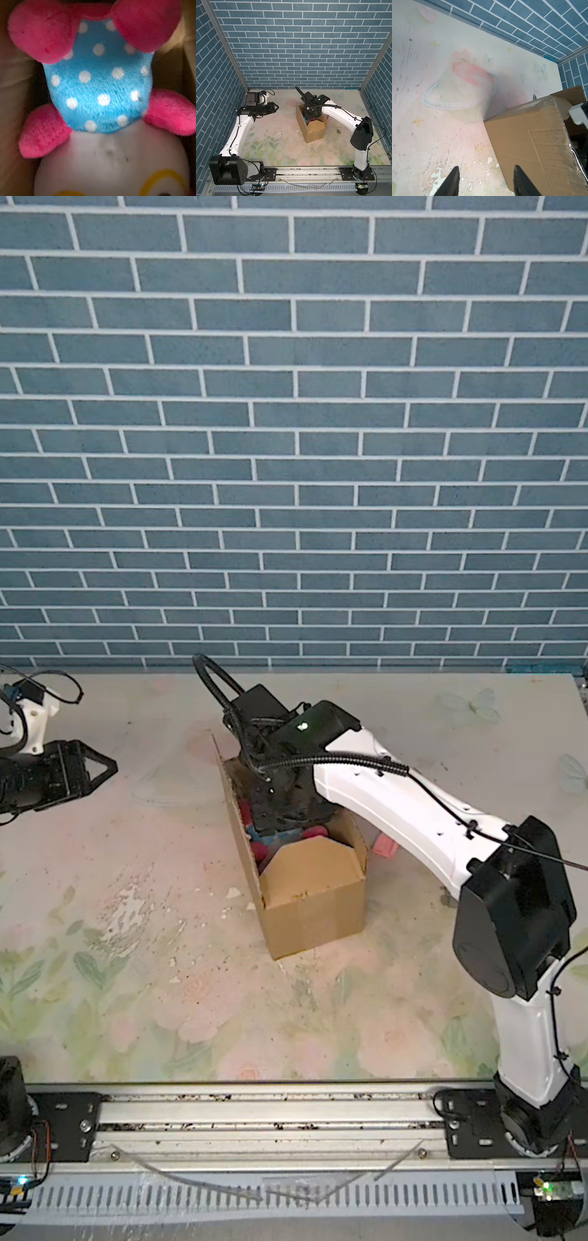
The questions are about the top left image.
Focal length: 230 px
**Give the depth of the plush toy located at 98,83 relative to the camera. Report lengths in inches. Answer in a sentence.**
The picture puts the plush toy located at 98,83 at a depth of 5.9 in.

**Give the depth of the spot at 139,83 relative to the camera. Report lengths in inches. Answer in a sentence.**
The picture puts the spot at 139,83 at a depth of 6.2 in.

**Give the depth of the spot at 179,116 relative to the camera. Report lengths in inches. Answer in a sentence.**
The picture puts the spot at 179,116 at a depth of 6.5 in.

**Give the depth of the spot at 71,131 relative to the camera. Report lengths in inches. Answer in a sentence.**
The picture puts the spot at 71,131 at a depth of 6.5 in.

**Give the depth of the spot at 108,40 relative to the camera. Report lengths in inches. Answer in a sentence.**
The picture puts the spot at 108,40 at a depth of 5.9 in.

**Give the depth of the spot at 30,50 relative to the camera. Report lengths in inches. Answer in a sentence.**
The picture puts the spot at 30,50 at a depth of 5.6 in.

